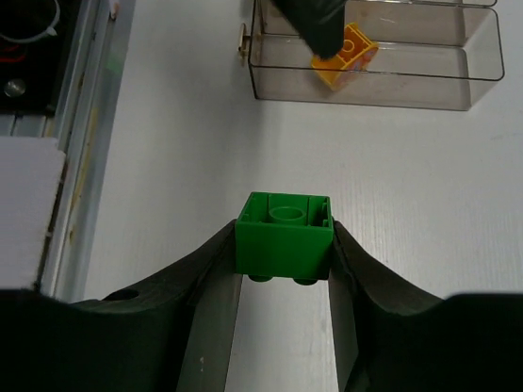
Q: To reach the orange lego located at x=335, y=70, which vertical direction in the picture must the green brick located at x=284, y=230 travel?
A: up
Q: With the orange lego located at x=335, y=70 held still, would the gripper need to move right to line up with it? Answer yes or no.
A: yes
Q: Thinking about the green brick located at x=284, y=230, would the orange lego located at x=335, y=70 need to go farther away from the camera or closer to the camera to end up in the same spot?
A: closer
